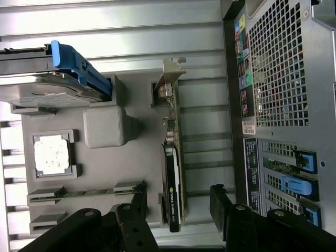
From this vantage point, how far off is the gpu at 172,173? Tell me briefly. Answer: That's 21.0 centimetres.
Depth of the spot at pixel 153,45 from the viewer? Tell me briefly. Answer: It's 29.2 centimetres away.
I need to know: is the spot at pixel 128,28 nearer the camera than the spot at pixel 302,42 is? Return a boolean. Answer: False
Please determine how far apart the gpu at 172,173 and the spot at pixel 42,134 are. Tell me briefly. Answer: Around 18.3 centimetres.
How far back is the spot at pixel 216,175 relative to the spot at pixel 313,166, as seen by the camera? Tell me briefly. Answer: Roughly 14.8 centimetres farther from the camera.
